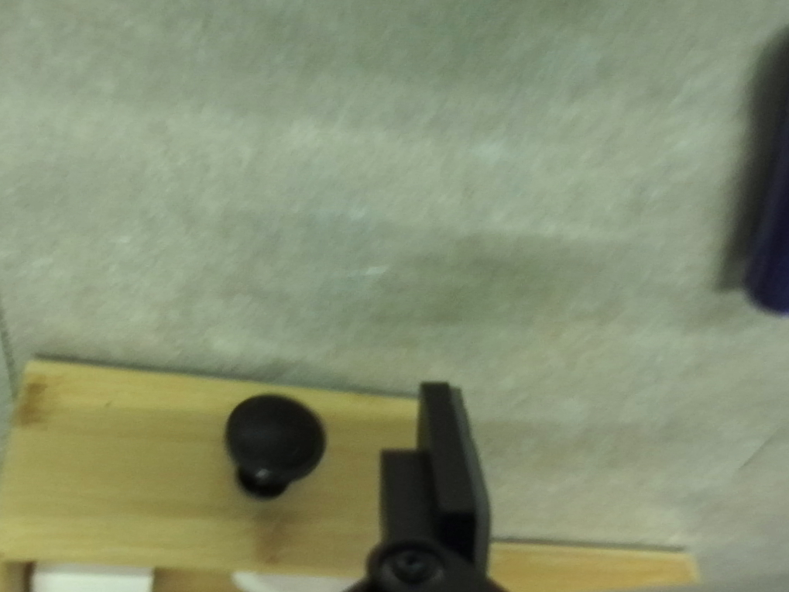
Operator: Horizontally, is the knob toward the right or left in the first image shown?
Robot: left
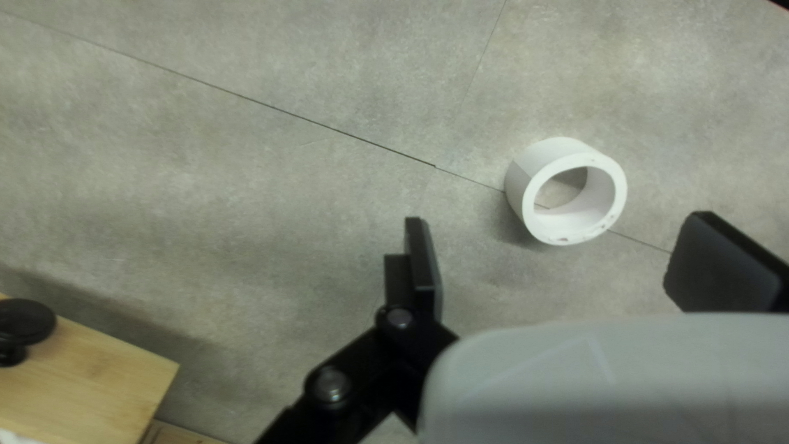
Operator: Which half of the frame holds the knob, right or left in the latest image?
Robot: left
